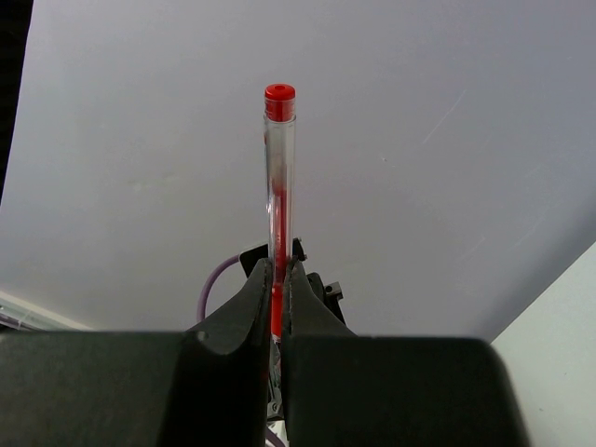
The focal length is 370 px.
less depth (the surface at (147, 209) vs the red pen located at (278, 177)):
the red pen located at (278, 177)
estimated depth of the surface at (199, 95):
56 cm
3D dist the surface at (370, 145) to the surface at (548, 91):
27 cm
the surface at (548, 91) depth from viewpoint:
52 cm
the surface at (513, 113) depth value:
54 cm
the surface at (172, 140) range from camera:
59 cm
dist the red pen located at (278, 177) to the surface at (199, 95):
51 cm
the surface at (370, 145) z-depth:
58 cm
